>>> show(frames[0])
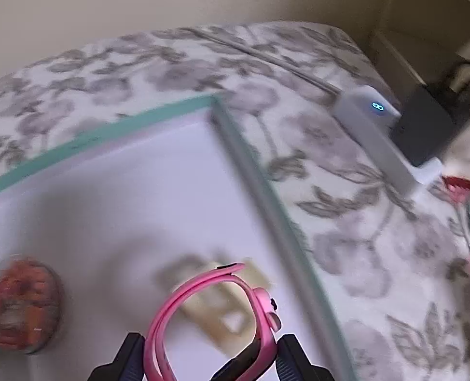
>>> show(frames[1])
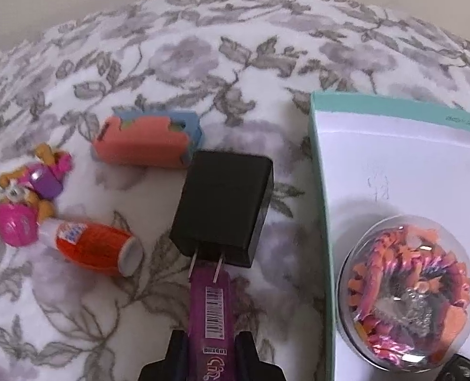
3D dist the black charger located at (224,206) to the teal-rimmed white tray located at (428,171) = 13.6 centimetres
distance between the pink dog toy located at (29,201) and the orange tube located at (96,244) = 7.0 centimetres
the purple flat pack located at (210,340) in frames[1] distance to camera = 10.9 centimetres
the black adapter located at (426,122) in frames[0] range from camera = 19.0 centimetres
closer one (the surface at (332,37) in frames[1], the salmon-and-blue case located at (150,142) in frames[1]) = The salmon-and-blue case located at (150,142) in frames[1]
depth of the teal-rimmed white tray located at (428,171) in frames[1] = 16.6 centimetres
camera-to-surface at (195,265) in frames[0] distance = 19.4 centimetres
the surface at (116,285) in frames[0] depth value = 18.3 centimetres
